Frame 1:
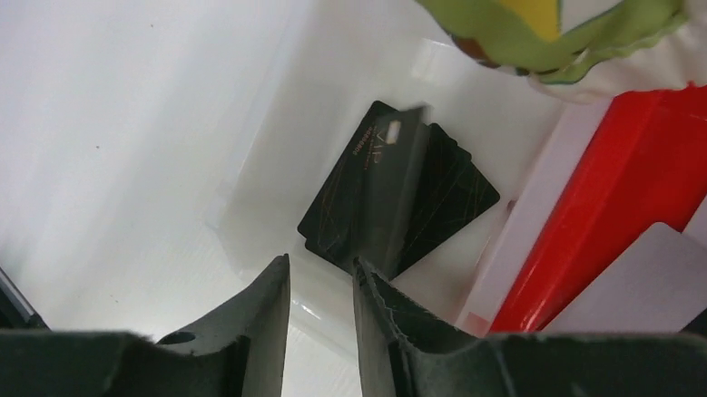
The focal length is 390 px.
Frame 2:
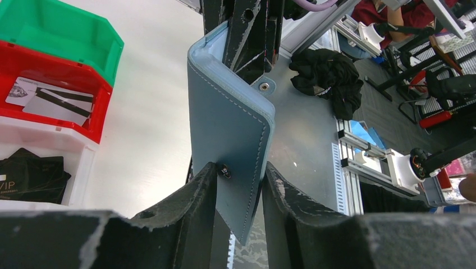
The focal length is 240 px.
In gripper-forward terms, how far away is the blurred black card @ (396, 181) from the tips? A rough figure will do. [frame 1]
Approx. 7 centimeters.

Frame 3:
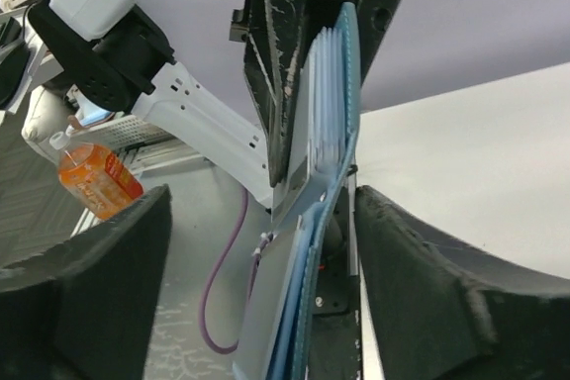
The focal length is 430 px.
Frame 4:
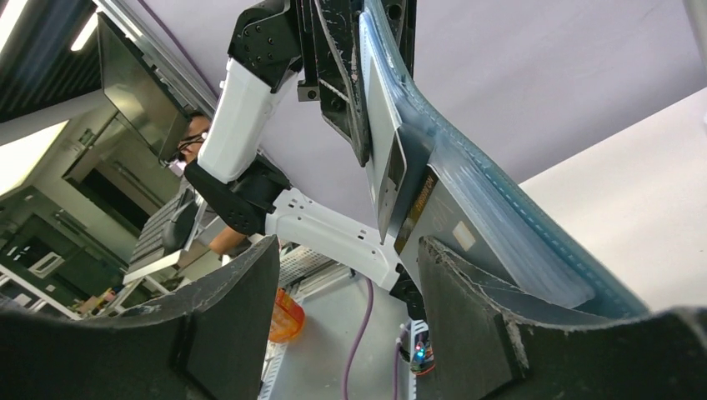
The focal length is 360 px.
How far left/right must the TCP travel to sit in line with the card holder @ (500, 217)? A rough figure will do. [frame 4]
Around 5 centimeters to the right.

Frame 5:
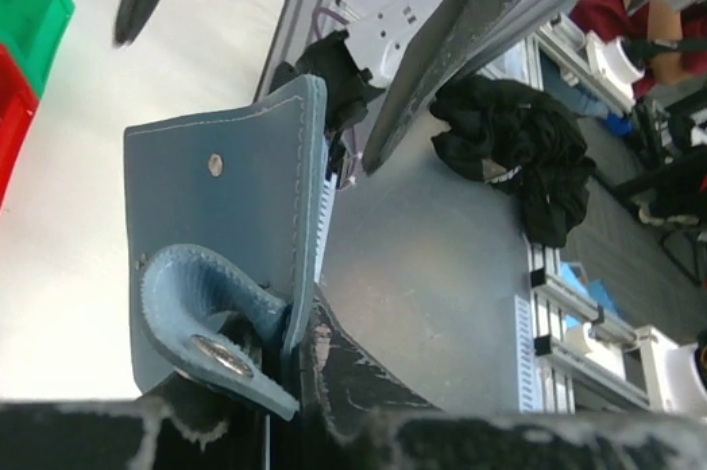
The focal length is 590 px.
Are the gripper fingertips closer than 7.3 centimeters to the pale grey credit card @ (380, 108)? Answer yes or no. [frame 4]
Yes.

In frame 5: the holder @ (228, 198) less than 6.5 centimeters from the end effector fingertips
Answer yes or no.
Yes.

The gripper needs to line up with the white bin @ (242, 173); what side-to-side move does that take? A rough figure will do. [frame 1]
It's 3 centimeters to the left.

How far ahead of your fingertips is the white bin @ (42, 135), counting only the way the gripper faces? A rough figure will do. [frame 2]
Around 15 centimeters to go.

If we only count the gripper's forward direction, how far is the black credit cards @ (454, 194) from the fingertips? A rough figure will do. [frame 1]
The black credit cards @ (454, 194): 6 centimeters.

